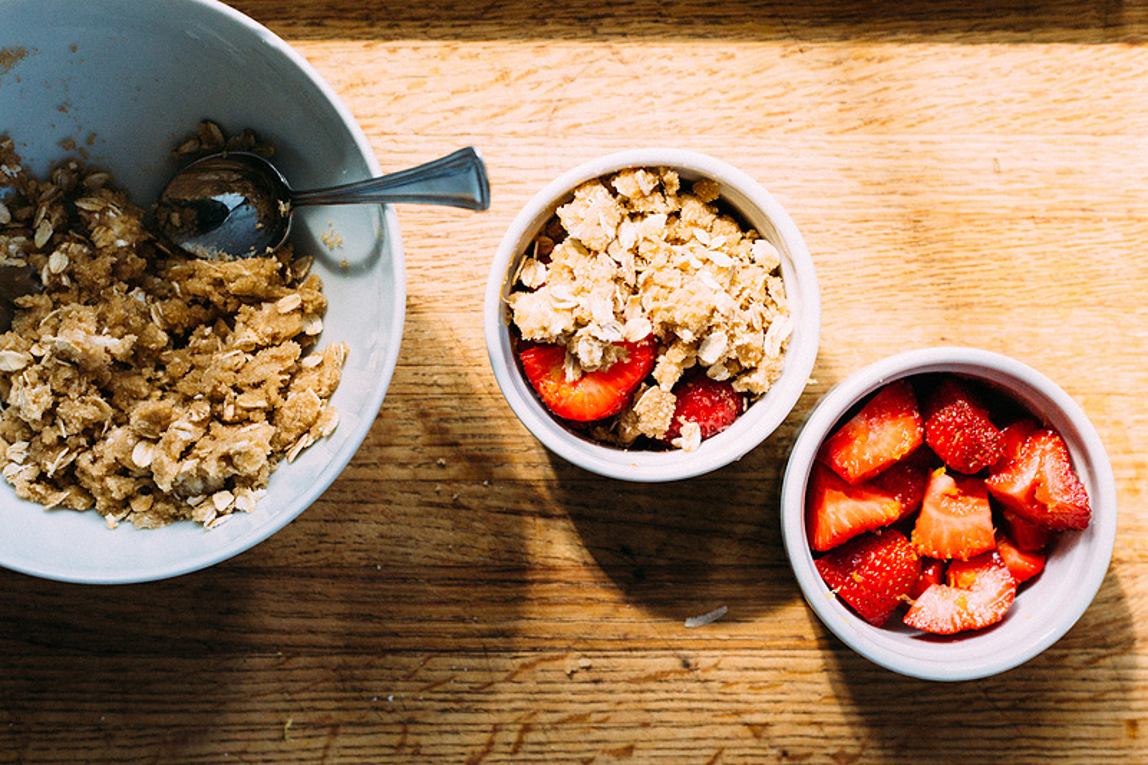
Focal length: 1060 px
Distance of the metal spoon at (269, 203) from the lens, in cm? Round it. 29 centimetres
Is the small white ceramic ramekin at (754, 416) out past 40 centimetres from the camera? nope
For this photo, is the point at (1000, 149) or the red strawberry piece at (590, 383) closer to the camera? the red strawberry piece at (590, 383)
Find the distance between the white ramekin with crumble at (653, 316) and the camera. Give it in cm. Round it. 28 centimetres
the point at (715, 250) or the point at (264, 625) nearer to camera the point at (715, 250)
How far is the small white ceramic ramekin at (754, 416) located from the red strawberry piece at (590, 383), in cm? Round it. 5 centimetres
Distance between the white ramekin with crumble at (653, 316) and the metal spoon at (269, 203) please
Give it in cm. Round it. 11 centimetres
In this picture, how far from the camera is the point at (471, 35), in cm? Round it. 33 centimetres
